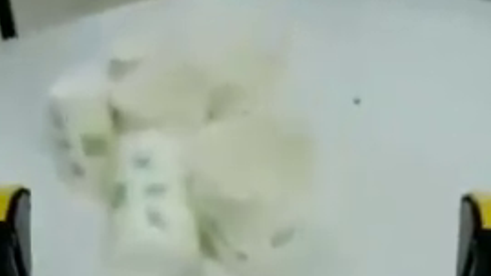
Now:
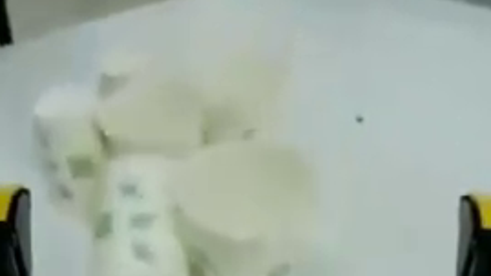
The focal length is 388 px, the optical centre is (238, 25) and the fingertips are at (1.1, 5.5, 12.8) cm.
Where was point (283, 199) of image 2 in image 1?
[285, 171]
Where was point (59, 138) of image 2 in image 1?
[73, 117]
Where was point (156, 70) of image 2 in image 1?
[164, 55]
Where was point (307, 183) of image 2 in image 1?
[307, 152]
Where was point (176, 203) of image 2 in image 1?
[187, 173]
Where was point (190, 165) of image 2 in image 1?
[198, 139]
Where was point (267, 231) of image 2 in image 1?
[271, 198]
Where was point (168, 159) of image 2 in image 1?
[178, 135]
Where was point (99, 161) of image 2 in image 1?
[110, 139]
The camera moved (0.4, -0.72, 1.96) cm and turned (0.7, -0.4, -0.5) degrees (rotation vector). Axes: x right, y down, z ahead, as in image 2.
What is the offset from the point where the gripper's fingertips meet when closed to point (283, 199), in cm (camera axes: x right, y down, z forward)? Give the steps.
Match in image 1: (285, 171)
Lens distortion: too large to triangulate
Depth: about 17.5 cm
Right of the camera: about 2.2 cm
Down from the camera: about 8.5 cm
From the fingertips = (right, down, depth) - fingertips = (2.2, 8.5, 17.5) - (1.1, 5.5, 12.8) = (1.1, 3.0, 4.7) cm
Would the fingertips close on that exact spot? no
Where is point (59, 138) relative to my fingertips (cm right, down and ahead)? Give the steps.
Match in image 1: (73, 117)
Lens distortion: too large to triangulate
Depth: about 23.1 cm
Right of the camera: about -11.9 cm
Down from the camera: about 7.5 cm
From the fingertips = (right, down, depth) - fingertips = (-11.9, 7.5, 23.1) - (1.1, 5.5, 12.8) = (-13.0, 2.0, 10.3) cm
Would the fingertips close on that exact spot? no
